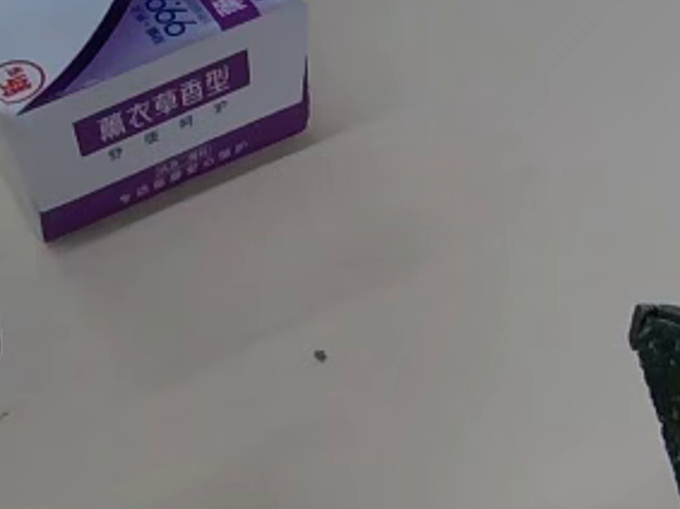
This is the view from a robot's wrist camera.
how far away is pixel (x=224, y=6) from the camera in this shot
About 16.3 cm

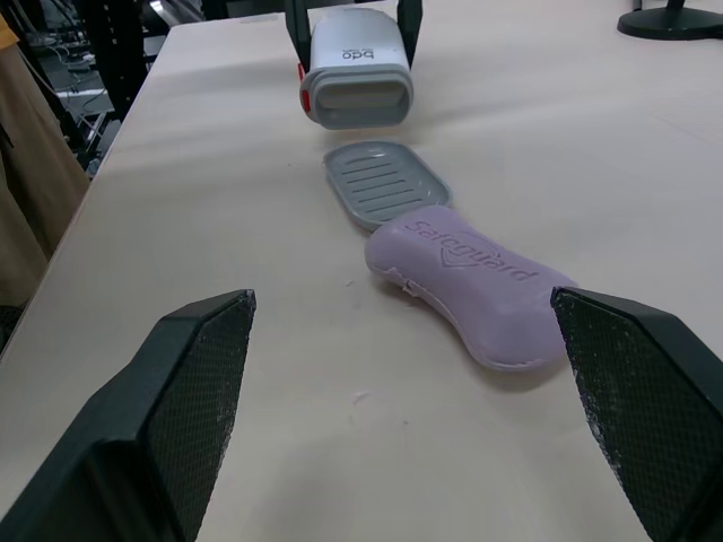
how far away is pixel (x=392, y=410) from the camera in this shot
About 14.3 cm

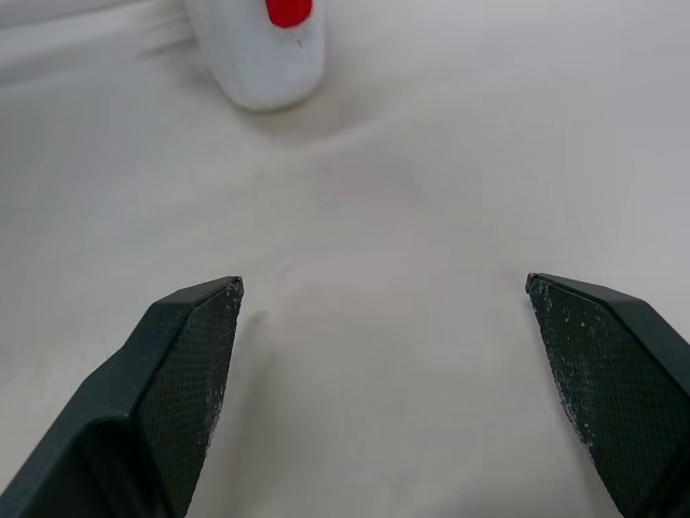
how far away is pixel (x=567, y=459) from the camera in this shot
About 8.7 cm

